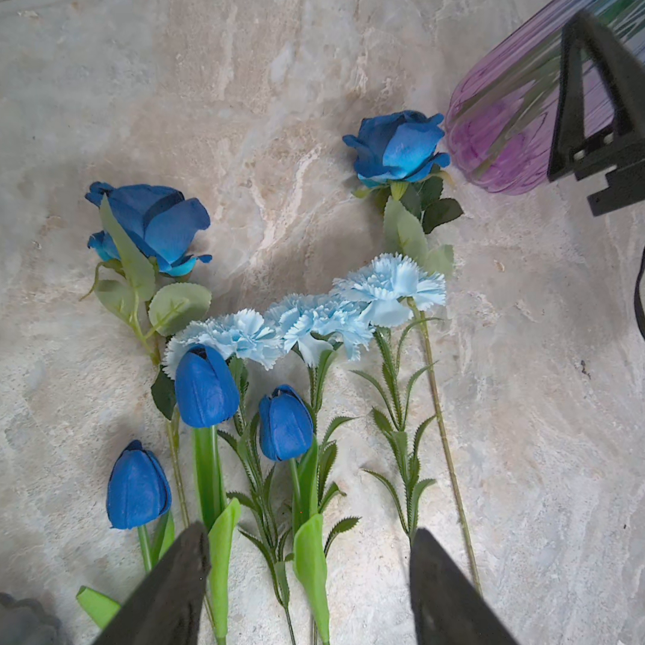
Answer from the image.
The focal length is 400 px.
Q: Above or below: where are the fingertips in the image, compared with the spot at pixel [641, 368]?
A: The fingertips appear below the spot at pixel [641, 368] in the image.
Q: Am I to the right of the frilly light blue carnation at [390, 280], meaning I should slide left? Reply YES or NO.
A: NO.
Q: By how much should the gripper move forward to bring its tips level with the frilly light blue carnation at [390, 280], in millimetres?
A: 173 millimetres ahead.
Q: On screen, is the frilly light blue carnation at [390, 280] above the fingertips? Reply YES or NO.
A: YES.
